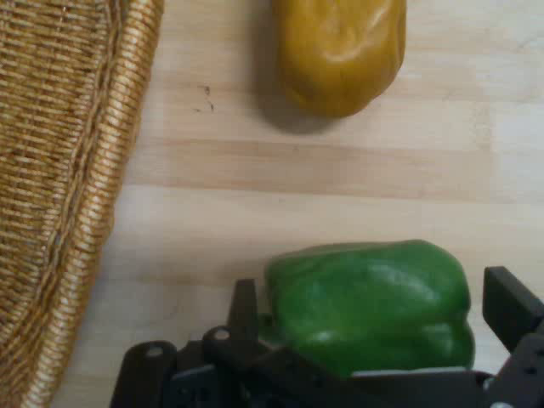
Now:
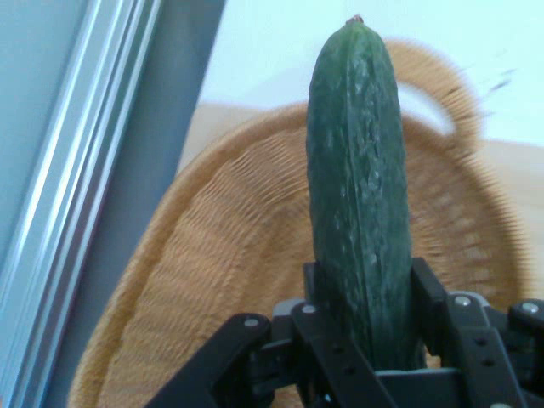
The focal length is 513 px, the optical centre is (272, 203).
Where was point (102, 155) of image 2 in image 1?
out of view
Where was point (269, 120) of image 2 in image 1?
out of view
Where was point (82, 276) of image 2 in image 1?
out of view
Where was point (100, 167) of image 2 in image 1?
out of view
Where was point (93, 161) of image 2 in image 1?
out of view
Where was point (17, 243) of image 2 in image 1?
out of view
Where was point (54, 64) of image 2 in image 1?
out of view
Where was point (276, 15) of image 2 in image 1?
out of view
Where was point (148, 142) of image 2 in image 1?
out of view
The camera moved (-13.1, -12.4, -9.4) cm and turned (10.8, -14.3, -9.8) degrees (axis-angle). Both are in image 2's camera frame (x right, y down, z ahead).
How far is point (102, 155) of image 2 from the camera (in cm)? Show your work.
In image 1: out of view, so can't triangulate
Estimated depth: about 58.5 cm
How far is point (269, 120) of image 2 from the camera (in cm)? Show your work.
In image 1: out of view, so can't triangulate
Estimated depth: about 37.6 cm
